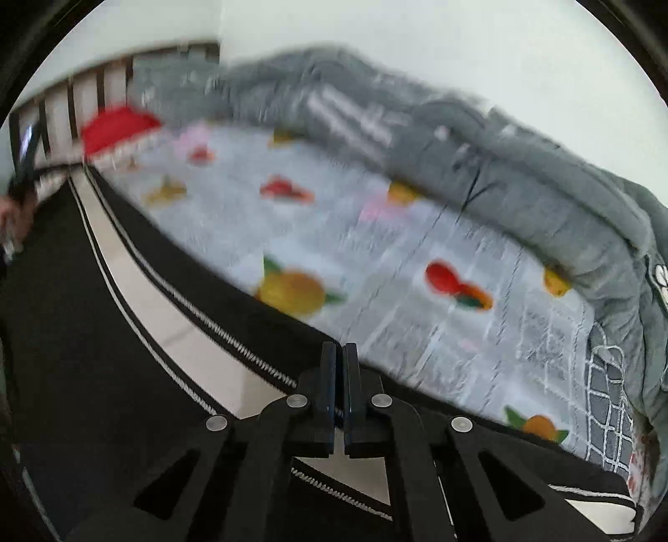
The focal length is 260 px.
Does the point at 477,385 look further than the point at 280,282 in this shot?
No

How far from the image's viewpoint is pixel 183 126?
0.50 metres

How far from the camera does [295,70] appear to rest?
0.39 metres

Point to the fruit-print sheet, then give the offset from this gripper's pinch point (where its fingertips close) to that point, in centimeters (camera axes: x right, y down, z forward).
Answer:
(396, 258), offset (5.8, -6.2, 13.2)

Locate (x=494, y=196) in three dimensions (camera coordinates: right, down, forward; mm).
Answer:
(181, -101, 249)

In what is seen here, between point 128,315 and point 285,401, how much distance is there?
0.15 meters

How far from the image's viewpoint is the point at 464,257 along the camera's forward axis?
276mm

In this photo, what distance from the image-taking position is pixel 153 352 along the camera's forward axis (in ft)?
0.41

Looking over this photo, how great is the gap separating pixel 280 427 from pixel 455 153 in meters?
0.32

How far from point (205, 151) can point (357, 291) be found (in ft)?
1.39

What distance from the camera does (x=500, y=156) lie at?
0.762 feet

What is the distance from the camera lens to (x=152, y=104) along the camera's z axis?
478 millimetres

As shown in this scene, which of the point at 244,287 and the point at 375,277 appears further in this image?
the point at 375,277

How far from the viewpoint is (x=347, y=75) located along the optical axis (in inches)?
12.48

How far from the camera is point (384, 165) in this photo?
0.32m

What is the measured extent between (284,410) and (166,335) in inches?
4.54

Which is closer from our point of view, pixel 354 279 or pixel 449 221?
pixel 354 279

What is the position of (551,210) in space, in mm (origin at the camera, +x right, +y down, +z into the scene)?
(243, -83, 212)
